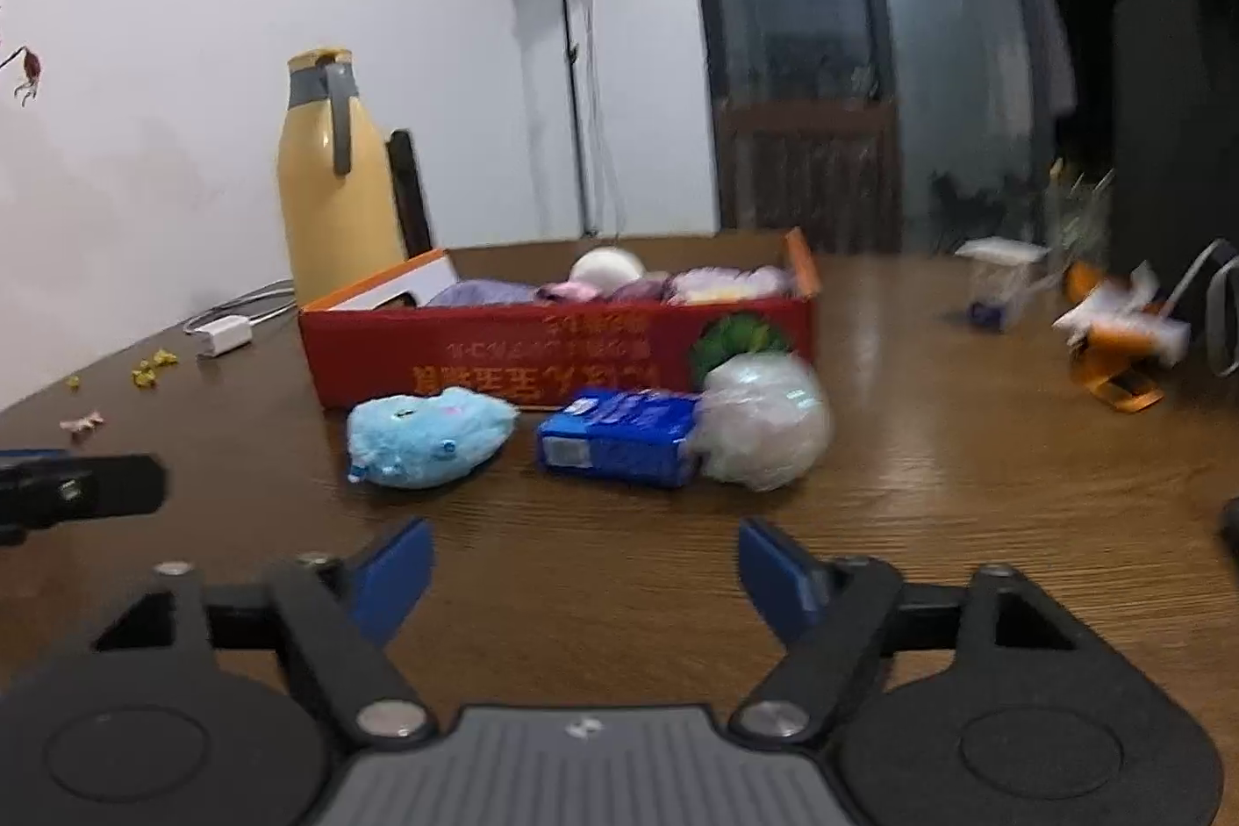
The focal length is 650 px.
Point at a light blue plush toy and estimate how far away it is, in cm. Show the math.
Location: (427, 434)
Endpoints: (346, 451), (515, 427)
Span in the image = sqrt((515 - 346)^2 + (451 - 427)^2) = 171 px
Real span: about 8.7 cm
Distance = focal length * real span / span in the image = 650 * 8.7 / 171 = 33.1 cm
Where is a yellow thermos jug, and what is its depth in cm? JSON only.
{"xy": [334, 180], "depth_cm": 66.8}
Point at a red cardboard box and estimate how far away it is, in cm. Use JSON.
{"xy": [498, 346], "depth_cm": 37.3}
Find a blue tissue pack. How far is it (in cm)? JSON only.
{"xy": [619, 440], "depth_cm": 30.0}
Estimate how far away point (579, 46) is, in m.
1.899
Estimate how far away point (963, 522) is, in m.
0.240
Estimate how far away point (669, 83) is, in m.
1.924
